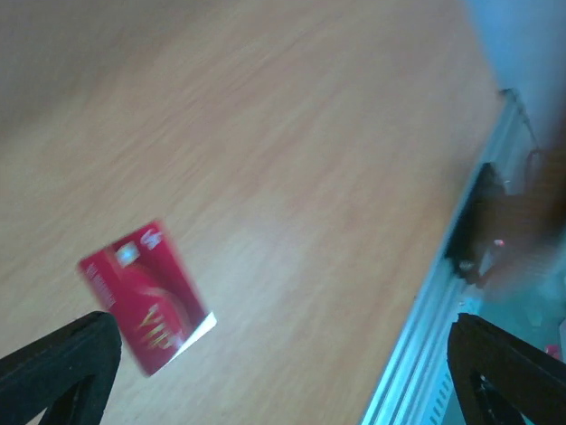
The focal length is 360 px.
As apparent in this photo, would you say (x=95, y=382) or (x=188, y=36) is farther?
(x=188, y=36)

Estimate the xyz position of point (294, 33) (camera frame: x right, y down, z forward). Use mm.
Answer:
(10, -163, 320)

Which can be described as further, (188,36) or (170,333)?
(188,36)

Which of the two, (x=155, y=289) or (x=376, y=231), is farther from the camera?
(x=376, y=231)

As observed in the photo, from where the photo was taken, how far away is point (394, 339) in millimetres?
384

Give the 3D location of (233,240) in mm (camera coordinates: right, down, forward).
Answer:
(-37, 21, 268)

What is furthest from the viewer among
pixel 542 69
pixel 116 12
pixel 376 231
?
pixel 542 69

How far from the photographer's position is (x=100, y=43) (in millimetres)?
217

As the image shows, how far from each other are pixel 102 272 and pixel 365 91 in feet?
1.01

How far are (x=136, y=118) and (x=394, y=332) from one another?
1.076ft

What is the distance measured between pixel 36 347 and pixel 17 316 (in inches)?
5.71

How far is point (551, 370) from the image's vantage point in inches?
2.57

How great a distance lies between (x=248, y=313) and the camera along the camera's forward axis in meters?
0.27

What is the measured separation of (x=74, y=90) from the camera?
207 millimetres

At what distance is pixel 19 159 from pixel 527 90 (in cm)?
77.7

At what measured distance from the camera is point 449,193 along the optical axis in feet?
1.58

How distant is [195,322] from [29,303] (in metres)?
0.10

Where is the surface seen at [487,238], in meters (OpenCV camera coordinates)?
(0.279, 0.035, 0.480)

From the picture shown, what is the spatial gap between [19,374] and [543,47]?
2.536ft

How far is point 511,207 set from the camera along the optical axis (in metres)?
0.46

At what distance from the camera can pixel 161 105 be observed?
23.9 cm

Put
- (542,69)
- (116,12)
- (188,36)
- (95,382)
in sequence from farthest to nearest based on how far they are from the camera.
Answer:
(542,69) > (188,36) > (116,12) > (95,382)

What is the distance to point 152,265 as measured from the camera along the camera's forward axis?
0.23 metres
